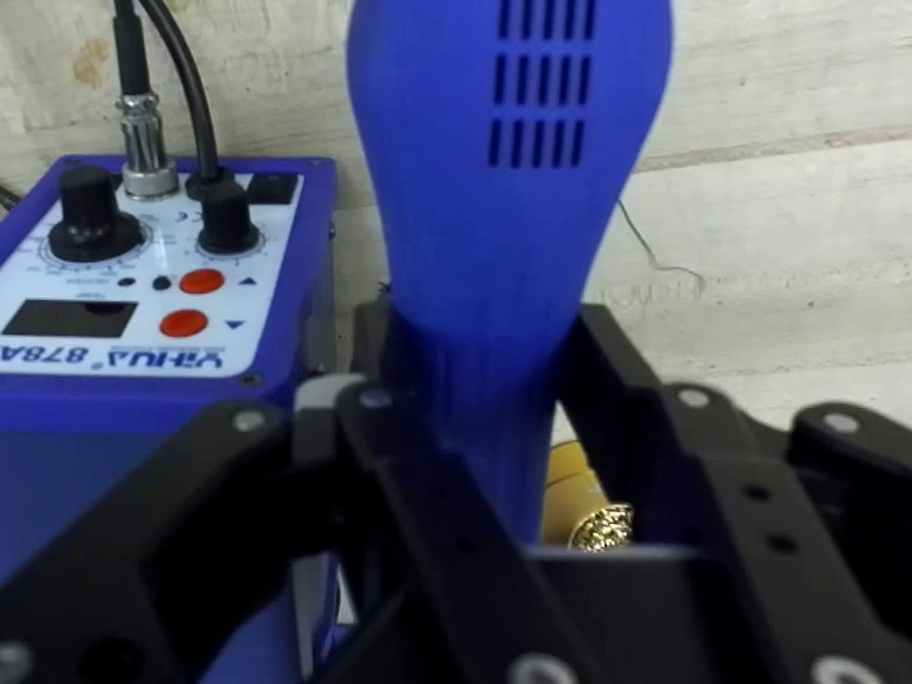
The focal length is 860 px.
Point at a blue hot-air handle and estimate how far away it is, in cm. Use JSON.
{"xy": [509, 48], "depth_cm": 12.4}
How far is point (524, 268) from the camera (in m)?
0.142
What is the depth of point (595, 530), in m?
0.322
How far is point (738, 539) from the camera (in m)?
0.089
